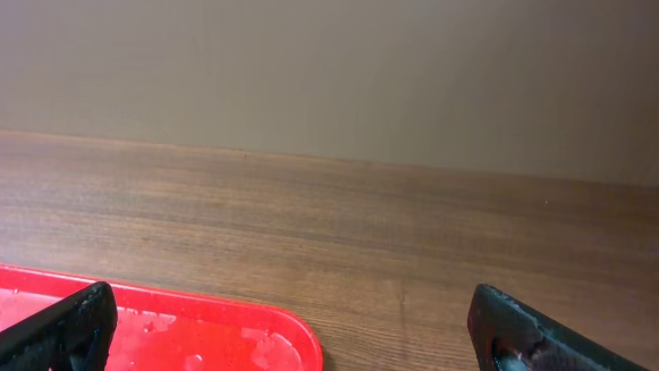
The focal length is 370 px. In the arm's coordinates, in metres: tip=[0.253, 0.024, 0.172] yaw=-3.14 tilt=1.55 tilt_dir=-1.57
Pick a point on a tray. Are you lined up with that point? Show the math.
Tray: at (184, 331)
Going straight down, the gripper lands: below the image
Gap right in the image ≈ -0.081 m
Gap up in the image ≈ 0.139 m
Image right, in the arm's axes = (cos(yaw), sin(yaw)) = (cos(-3.14), sin(-3.14)) = (-1.000, -0.002)
Image up, in the arm's axes = (-sin(yaw), cos(yaw)) = (0.002, -1.000)
Move = gap right × image right + gap up × image up = -0.081 × (-1.000, -0.002) + 0.139 × (0.002, -1.000) = (0.081, -0.139) m
Target = tip + move = (0.253, 0.024) + (0.081, -0.139) = (0.334, -0.115) m
Length of the move = √(0.081² + (-0.139)²) = 0.161 m
Lined up (within 0.02 m)? 0.161 ≥ 0.02, so no
